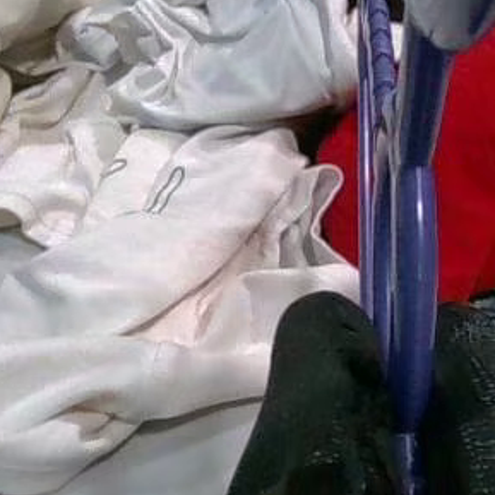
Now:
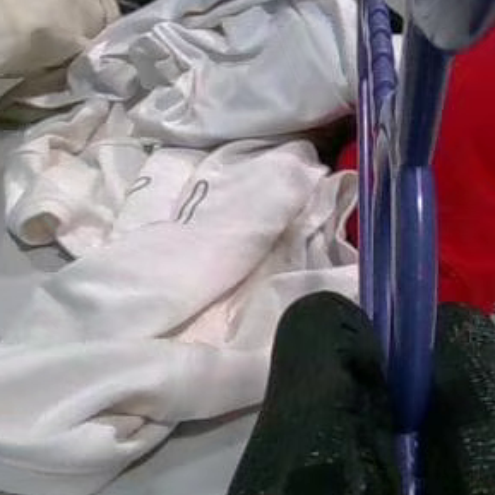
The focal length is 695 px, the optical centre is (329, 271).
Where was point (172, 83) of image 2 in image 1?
[153, 61]
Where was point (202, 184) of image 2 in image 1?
[179, 170]
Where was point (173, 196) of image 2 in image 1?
[149, 182]
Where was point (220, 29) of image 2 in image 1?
[204, 8]
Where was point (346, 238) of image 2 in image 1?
[320, 234]
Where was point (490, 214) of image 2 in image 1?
[465, 219]
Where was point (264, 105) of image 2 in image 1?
[246, 91]
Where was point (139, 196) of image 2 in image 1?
[114, 180]
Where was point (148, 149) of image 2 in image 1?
[126, 129]
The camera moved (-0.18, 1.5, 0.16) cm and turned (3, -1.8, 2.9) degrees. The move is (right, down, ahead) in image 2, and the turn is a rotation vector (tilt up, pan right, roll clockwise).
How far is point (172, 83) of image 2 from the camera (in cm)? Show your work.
Same point in image 1: (153, 61)
Lens distortion: small
Corrected for the turn = (153, 61) rotated by (-3, 1.8, -2.9) degrees = (169, 110)
Parallax in y = 110 - 83 = 27 px
Pixels from centre = 110 - 271 = -161 px
Depth = (focal length × move down - pixels from centre × move ahead) / parallax = (695 × 1.5 - (-161) × 0.16) / 27 = (1042.5 - (-25.76)) / 27 = 1068.26 / 27 = 39.6 cm
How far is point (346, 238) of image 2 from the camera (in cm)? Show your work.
Same point in image 1: (320, 234)
Lens distortion: small
Corrected for the turn = (320, 234) rotated by (-3, 1.8, -2.9) degrees = (341, 270)
Parallax in y = 270 - 238 = 32 px
Pixels from centre = 270 - 271 = -1 px
Depth = (focal length × move down - pixels from centre × move ahead) / parallax = (695 × 1.5 - (-1) × 0.16) / 32 = (1042.5 - (-0.16)) / 32 = 1042.66 / 32 = 32.6 cm
